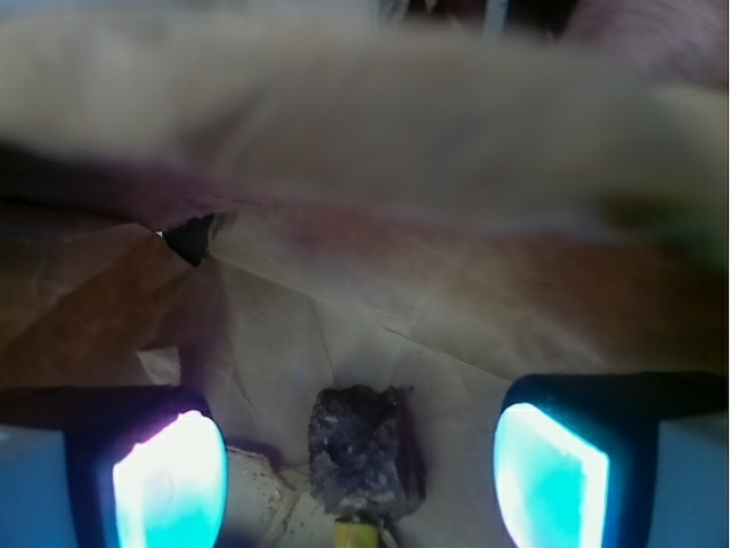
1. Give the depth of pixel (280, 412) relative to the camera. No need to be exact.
Roughly 13 centimeters.
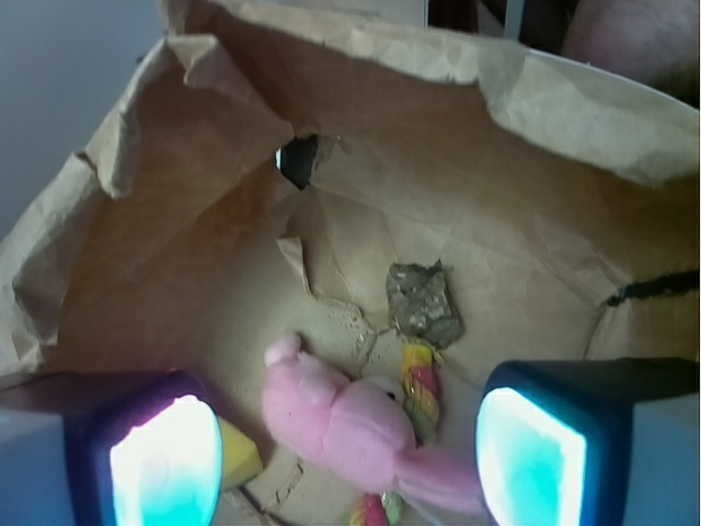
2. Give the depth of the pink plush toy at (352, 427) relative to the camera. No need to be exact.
Roughly 13 centimeters.
